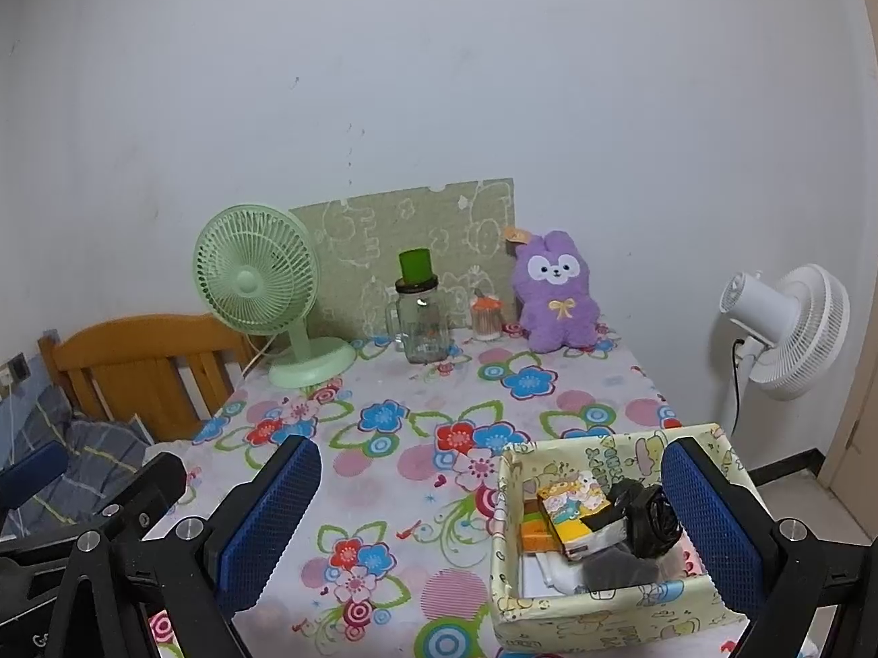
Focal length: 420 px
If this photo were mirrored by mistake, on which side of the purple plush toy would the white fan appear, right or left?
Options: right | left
left
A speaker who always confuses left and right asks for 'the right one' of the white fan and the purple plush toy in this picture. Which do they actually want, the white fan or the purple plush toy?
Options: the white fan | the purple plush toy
the purple plush toy
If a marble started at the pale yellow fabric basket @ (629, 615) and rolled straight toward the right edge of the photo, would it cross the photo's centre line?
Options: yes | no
no
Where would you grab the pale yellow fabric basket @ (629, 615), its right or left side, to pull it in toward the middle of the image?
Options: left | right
left
